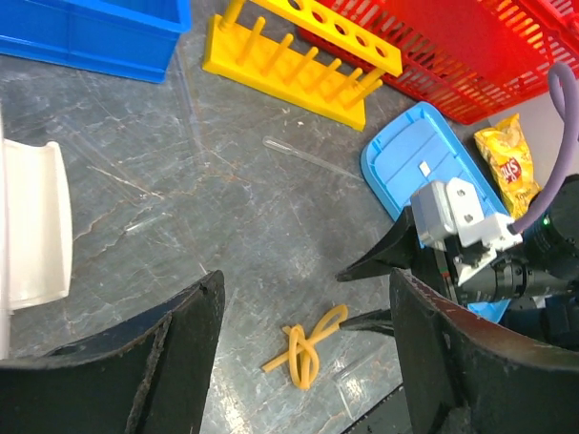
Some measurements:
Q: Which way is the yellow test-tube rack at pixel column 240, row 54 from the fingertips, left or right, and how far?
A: Probably 77 mm left.
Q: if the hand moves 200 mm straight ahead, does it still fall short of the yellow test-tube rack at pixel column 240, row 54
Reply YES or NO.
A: YES
